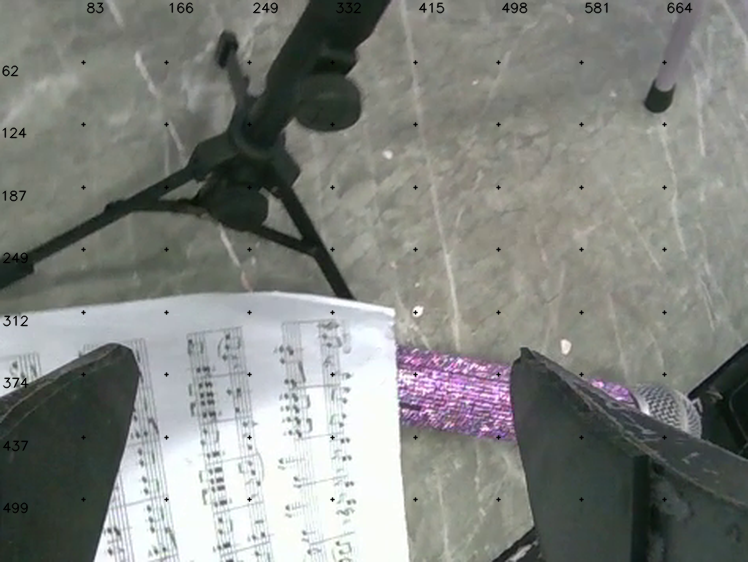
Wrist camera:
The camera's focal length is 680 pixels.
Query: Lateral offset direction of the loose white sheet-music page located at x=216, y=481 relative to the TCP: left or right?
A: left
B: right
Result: A
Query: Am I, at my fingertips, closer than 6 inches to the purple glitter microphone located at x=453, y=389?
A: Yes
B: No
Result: B
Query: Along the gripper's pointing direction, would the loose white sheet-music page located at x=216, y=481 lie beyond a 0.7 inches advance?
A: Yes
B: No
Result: A
